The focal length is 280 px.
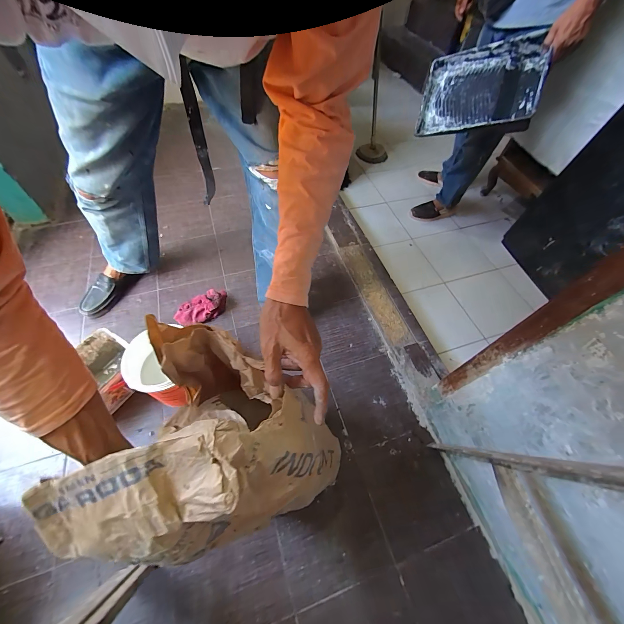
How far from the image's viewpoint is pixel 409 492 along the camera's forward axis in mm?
737

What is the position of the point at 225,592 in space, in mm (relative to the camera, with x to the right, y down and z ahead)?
(-195, 635, 622)

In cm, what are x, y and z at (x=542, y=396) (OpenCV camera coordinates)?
(38.3, 14.0, 45.8)

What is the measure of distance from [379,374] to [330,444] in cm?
29.7

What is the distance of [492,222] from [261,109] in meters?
1.624

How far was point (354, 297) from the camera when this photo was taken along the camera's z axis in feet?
3.542

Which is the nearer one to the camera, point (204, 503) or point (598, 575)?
point (204, 503)

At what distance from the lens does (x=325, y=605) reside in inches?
24.16

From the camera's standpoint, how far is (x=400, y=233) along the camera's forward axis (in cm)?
143.5

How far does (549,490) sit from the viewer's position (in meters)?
0.488

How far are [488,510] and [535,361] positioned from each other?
18.72 inches

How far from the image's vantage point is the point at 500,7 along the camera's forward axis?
914 millimetres

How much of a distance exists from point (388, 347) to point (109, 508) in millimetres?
822

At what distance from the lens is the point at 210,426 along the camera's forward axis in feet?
1.106

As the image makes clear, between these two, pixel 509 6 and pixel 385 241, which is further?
pixel 385 241

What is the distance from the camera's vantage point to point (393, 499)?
0.723m

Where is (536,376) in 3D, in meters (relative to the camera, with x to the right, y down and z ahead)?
(0.374, 0.107, 0.458)

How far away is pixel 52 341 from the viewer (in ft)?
1.018

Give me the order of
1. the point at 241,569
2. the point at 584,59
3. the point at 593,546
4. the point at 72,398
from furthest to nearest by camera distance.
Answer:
the point at 584,59 > the point at 241,569 > the point at 593,546 > the point at 72,398

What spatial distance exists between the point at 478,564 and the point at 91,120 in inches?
49.98

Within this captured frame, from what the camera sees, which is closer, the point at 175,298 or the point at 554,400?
the point at 554,400

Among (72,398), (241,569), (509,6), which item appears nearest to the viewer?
(72,398)

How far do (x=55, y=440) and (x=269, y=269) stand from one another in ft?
1.890
